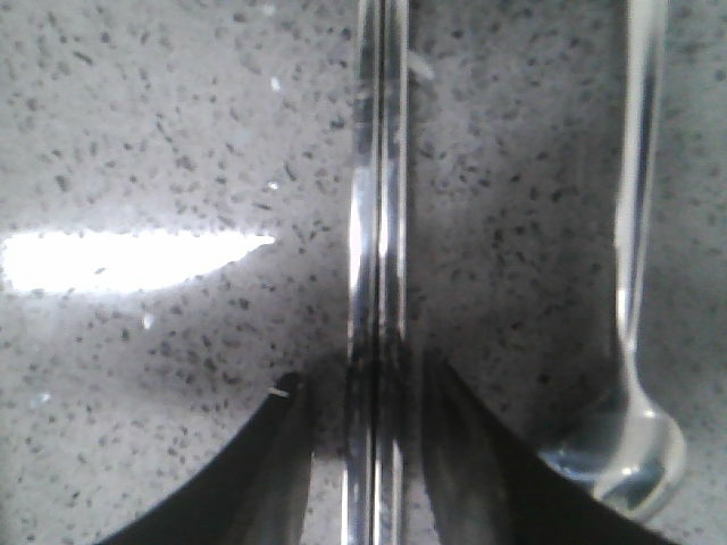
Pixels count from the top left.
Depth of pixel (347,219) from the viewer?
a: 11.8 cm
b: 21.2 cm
a: 11.8 cm
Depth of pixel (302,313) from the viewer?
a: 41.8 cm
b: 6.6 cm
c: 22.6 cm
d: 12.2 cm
d: 12.2 cm
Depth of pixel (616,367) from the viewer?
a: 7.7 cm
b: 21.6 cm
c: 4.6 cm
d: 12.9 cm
d: 12.9 cm
